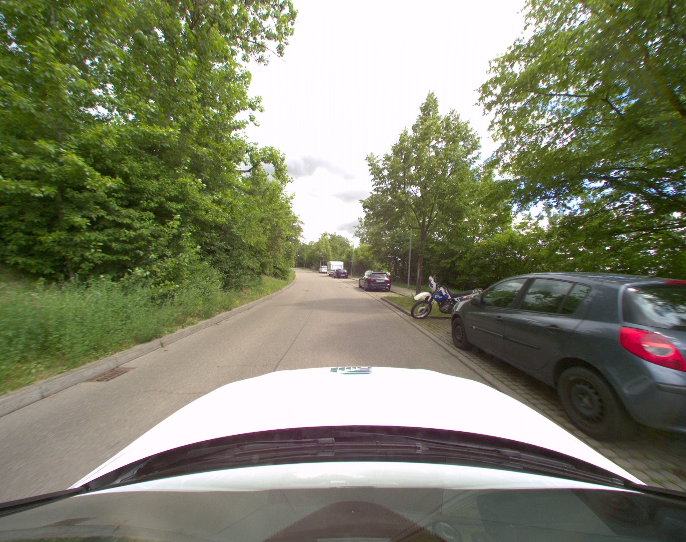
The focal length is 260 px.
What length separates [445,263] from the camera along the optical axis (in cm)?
1753

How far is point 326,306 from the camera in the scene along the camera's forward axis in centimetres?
1085

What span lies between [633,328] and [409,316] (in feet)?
19.8

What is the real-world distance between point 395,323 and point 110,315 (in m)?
6.30

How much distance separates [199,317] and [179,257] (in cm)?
175

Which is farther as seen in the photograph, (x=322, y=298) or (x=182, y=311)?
(x=322, y=298)

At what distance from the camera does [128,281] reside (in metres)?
5.55

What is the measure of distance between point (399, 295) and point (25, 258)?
14082 mm

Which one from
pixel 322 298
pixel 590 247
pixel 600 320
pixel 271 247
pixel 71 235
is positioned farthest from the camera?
pixel 271 247

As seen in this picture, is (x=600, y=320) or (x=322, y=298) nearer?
(x=600, y=320)

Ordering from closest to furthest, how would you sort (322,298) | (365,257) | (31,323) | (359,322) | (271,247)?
(31,323) < (359,322) < (322,298) < (271,247) < (365,257)

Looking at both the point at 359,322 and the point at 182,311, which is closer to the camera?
the point at 182,311

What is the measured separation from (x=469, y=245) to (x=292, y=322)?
1271 cm

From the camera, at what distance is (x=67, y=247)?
525 centimetres

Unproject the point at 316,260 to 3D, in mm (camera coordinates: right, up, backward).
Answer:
(-9201, 2507, -75356)

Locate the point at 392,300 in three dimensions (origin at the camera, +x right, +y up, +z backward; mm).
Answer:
(2063, -1406, -11722)

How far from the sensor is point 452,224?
9.88m

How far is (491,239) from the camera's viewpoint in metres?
14.6

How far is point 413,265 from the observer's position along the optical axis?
24.1 m

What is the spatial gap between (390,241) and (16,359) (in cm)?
2441

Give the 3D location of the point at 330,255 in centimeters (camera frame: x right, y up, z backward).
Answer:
(-419, 334, -6132)

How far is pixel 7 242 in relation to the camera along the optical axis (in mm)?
5059

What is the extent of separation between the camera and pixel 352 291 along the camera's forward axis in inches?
708
